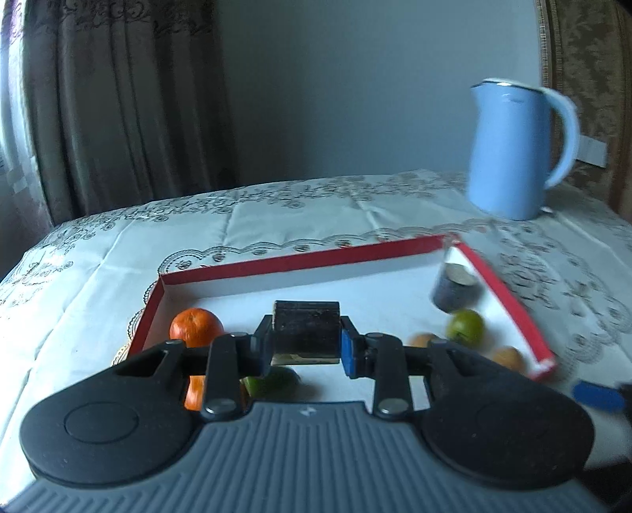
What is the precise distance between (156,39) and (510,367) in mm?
1274

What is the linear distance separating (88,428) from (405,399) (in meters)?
0.075

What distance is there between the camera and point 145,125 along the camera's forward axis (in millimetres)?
740

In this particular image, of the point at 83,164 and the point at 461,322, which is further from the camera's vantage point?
the point at 83,164

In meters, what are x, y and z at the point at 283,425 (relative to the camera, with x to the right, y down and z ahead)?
(-0.005, 0.037, 0.055)

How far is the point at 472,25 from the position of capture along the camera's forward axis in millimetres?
726

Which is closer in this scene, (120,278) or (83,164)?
(120,278)

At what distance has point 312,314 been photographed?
135 mm

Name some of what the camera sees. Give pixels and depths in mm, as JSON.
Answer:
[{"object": "short dark stub", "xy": [307, 329], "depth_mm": 132}, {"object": "orange", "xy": [196, 326], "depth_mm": 207}]

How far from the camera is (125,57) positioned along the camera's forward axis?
1.923 ft

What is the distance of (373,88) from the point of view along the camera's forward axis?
3.170ft

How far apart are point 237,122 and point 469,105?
37.09 inches

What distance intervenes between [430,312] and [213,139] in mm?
1152

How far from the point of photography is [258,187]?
554mm

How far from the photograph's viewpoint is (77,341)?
0.749 ft

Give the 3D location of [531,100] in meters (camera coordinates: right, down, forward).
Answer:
(0.339, -0.229, 0.308)

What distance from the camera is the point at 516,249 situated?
0.323 meters
